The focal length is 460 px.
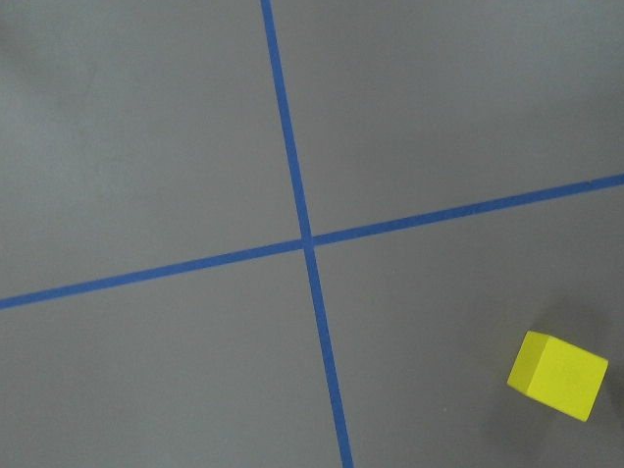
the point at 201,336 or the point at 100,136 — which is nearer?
the point at 201,336

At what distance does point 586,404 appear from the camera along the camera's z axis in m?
0.353

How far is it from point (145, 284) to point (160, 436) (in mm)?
146

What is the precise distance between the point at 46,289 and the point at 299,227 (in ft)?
0.873

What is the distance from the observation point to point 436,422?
1.345 ft

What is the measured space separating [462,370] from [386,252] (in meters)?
0.127

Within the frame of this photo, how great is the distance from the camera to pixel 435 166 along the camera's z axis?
43.5 cm

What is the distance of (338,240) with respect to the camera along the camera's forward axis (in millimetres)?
437

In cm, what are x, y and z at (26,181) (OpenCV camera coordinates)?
(-30.0, -5.6, 47.8)

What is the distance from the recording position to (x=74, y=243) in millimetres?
464

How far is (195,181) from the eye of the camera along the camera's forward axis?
459mm

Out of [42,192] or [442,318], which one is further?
[42,192]

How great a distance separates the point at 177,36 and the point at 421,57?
253 millimetres

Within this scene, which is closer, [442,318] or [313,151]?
[442,318]

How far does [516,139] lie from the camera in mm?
430

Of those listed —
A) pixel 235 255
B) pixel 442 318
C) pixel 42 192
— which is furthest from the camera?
pixel 42 192

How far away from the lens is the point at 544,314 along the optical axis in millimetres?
410

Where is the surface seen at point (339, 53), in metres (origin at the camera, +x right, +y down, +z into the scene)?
(0.028, -0.181, 0.457)

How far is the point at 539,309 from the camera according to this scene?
0.411 meters

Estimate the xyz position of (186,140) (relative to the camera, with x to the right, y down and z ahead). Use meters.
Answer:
(-0.127, -0.095, 0.465)

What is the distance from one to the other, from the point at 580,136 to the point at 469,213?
125 millimetres

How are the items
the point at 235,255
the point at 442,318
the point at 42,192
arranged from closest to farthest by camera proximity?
the point at 442,318 → the point at 235,255 → the point at 42,192

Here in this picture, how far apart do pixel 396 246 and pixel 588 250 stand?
0.171m
